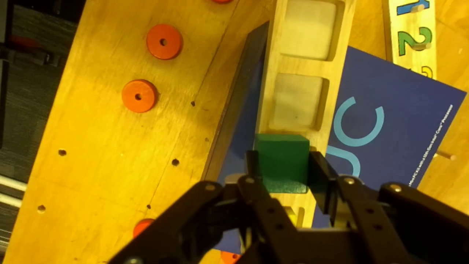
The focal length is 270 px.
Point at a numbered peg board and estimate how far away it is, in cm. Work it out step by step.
Pixel: (414, 33)
Opposite edges: (390, 40), (435, 39)
Apparent size = sqrt((435 - 390)^2 + (40 - 39)^2) = 45 px
Actual size: about 5.5 cm
Distance = focal length * actual size / apparent size = 270 * 5.5 / 45 = 33.0 cm
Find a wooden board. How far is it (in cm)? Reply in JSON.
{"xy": [306, 65], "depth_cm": 18.5}
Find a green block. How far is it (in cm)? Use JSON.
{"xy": [283, 163], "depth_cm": 16.4}
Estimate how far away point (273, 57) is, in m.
0.182
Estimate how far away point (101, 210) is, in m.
0.343
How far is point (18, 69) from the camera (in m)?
1.092
